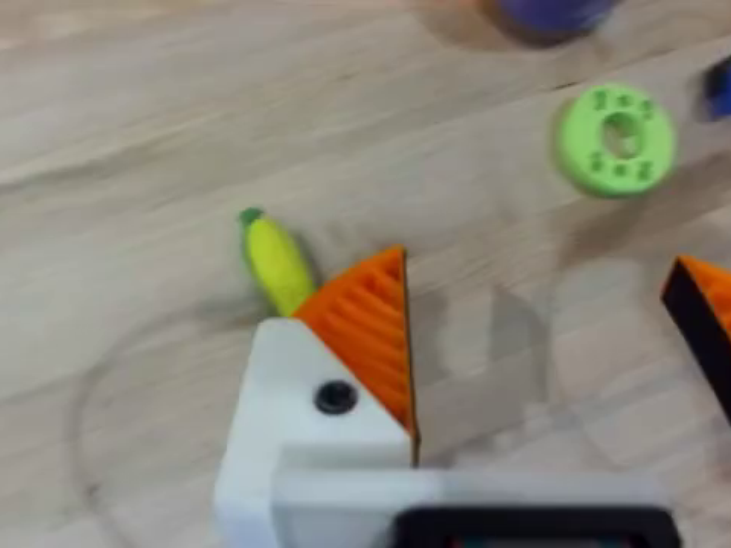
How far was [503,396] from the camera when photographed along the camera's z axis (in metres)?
0.40

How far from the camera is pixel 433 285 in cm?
41.5

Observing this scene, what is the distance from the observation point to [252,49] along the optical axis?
17.74 inches

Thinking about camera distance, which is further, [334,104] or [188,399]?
[334,104]

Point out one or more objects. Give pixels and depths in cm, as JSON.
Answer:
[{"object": "vegetable", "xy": [276, 262], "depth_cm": 37.8}]

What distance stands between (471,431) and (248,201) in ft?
0.77

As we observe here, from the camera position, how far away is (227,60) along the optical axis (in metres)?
0.45

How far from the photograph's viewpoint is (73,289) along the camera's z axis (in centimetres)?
39.6

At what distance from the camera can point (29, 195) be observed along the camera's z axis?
0.41 meters

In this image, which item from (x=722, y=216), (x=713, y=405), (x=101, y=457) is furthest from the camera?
(x=722, y=216)

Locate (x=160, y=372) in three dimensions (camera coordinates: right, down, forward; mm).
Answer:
(-138, 67, 387)

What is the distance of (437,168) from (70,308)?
0.927ft

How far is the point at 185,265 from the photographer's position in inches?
15.95

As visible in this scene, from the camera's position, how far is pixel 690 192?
1.478 feet

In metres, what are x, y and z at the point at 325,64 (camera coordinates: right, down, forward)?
(-0.032, -0.169, 0.453)

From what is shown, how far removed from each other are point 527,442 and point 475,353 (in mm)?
73

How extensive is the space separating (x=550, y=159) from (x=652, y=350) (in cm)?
17.3

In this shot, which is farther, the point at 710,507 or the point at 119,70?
the point at 119,70
